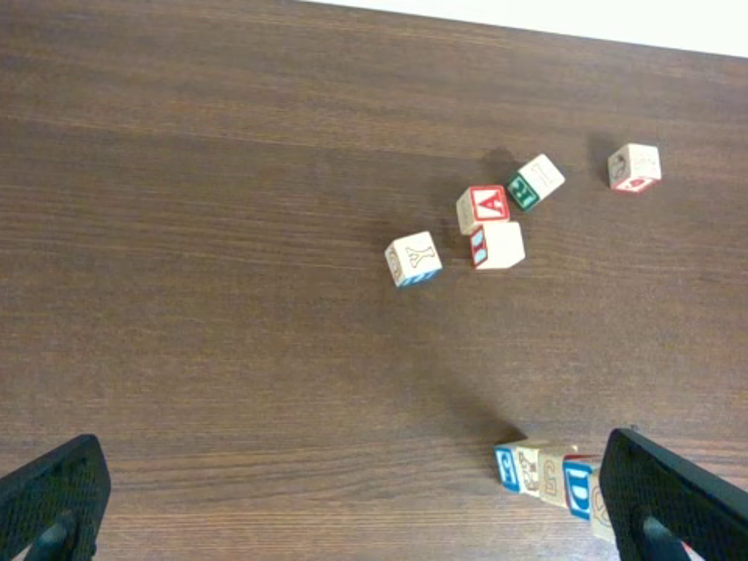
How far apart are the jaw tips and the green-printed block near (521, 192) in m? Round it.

~0.37m

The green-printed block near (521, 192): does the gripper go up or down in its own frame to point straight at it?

down

